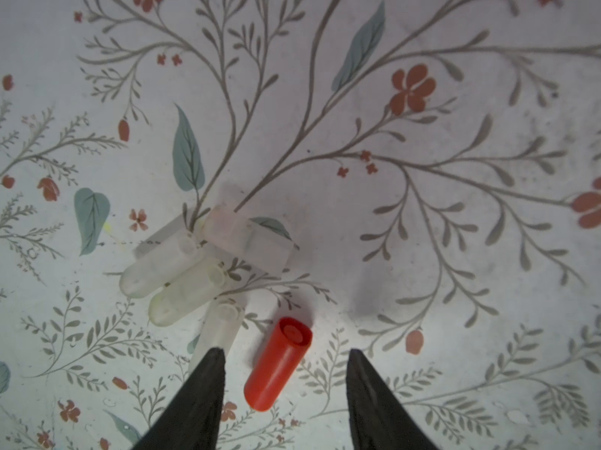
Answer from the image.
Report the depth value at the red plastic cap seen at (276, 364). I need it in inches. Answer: 4.2 in
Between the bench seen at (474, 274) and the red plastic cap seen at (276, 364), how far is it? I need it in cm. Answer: 8.6 cm
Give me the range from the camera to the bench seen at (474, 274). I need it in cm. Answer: 9.8 cm
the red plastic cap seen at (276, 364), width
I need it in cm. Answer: 1.6 cm
